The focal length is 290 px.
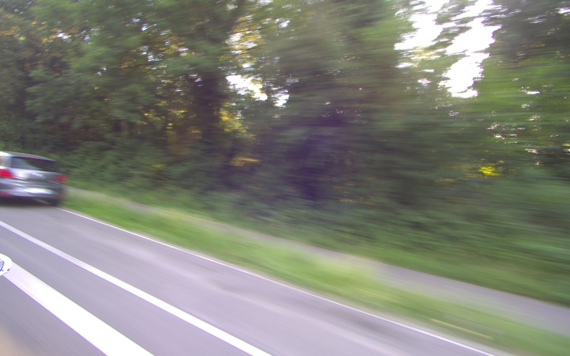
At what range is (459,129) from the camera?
7.18 meters

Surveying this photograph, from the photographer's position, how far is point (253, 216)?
11654 mm

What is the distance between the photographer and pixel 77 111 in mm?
18180

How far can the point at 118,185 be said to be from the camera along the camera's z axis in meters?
16.3

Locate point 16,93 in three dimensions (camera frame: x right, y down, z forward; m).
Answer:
(-17.19, -5.67, 18.66)

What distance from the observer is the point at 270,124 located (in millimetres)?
10531

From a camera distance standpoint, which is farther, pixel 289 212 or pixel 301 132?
pixel 289 212

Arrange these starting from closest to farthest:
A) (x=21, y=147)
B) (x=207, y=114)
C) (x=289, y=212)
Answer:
(x=289, y=212) → (x=207, y=114) → (x=21, y=147)

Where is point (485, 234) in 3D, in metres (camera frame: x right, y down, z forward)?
(5.53, 1.30, 8.11)

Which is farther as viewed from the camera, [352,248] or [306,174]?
[306,174]

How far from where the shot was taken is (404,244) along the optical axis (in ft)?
27.9

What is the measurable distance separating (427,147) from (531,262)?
155 inches

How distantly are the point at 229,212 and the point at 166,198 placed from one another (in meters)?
4.06

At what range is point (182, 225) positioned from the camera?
718cm

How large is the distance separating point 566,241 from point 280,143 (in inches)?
318

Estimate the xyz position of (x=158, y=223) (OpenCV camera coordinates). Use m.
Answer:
(-3.34, 0.95, 7.66)

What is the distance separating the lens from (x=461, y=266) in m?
7.34

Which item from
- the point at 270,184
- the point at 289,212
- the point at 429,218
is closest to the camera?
the point at 429,218

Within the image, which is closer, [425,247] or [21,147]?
[425,247]

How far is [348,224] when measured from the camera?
9.13 meters

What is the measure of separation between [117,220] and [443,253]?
9188 mm

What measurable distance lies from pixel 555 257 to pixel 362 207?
192 inches

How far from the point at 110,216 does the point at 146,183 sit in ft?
25.8
